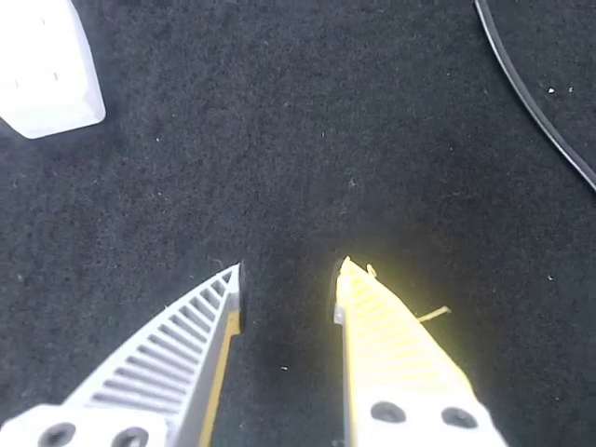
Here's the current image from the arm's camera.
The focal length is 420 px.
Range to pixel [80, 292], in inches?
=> 5.7
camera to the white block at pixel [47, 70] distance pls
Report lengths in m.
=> 0.137
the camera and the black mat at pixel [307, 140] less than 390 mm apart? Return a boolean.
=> true
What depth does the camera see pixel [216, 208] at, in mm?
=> 155
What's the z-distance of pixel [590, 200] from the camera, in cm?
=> 16.9
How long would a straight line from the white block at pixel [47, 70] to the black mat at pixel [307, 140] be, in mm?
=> 91
